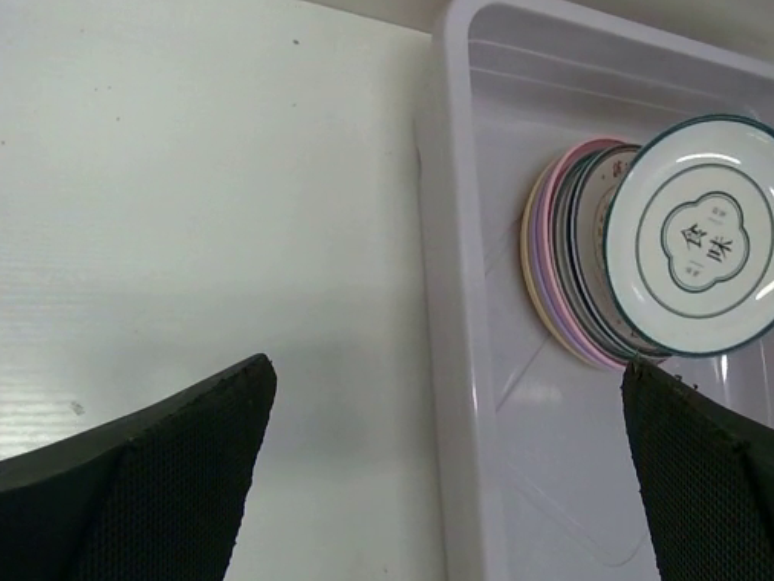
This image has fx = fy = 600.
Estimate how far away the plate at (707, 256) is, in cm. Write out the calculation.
Physical span ~ 17.6 cm
Opposite edges: (711, 116), (711, 353)
Span in pixels = 353 - 116 = 237 px
Depth = focal length * physical span / span in pixels = 600 * 17.6 / 237 = 44.6 cm
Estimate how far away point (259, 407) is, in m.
0.14
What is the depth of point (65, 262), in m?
0.33
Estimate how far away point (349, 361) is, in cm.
41.1
